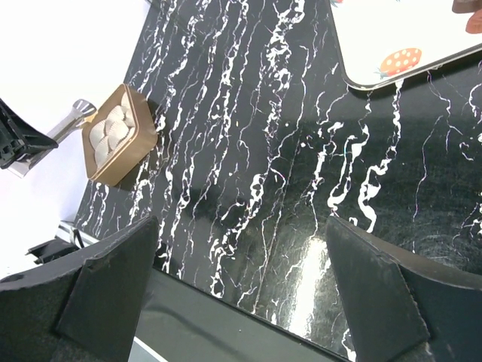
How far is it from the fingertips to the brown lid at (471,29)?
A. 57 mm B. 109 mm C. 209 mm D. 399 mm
D

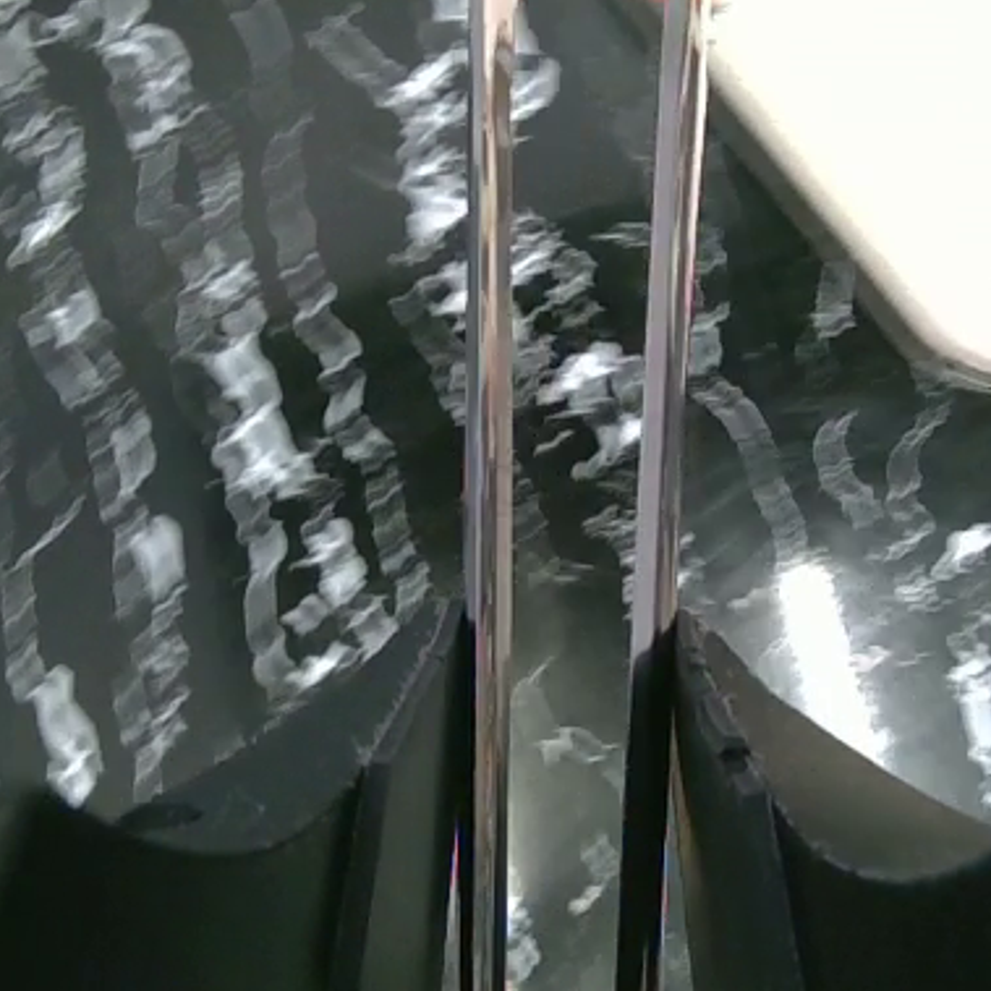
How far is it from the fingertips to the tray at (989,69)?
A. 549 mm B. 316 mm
B

